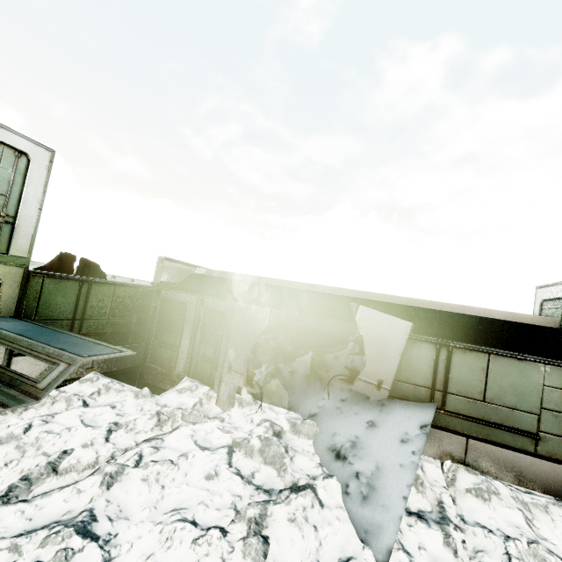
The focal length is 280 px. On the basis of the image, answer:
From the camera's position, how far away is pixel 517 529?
169 inches

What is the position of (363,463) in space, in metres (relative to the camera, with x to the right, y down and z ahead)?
(1.47, 3.23, 4.98)

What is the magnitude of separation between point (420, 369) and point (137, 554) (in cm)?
571

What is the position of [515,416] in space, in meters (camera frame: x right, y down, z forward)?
(4.61, 2.66, 5.51)

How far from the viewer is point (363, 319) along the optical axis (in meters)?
6.46

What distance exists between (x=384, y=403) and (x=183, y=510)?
4.36m

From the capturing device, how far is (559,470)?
5195mm

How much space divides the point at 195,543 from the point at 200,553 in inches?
5.3

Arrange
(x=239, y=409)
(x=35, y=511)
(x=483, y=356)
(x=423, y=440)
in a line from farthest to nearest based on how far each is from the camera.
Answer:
1. (x=239, y=409)
2. (x=483, y=356)
3. (x=423, y=440)
4. (x=35, y=511)

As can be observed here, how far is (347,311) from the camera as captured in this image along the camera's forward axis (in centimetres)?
740

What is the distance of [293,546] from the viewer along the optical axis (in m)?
3.71

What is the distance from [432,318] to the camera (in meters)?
6.91

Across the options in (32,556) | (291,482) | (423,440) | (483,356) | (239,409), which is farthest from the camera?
(239,409)

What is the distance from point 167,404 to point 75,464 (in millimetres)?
2084

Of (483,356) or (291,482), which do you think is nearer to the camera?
(291,482)

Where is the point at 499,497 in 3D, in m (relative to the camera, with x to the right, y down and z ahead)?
(3.74, 3.71, 4.81)

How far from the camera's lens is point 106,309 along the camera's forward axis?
7762mm

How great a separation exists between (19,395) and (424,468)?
673 centimetres

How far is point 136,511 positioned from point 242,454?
187 centimetres

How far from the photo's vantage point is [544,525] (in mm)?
4547

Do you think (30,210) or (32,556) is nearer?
(32,556)

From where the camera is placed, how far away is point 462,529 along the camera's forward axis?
14.1 feet
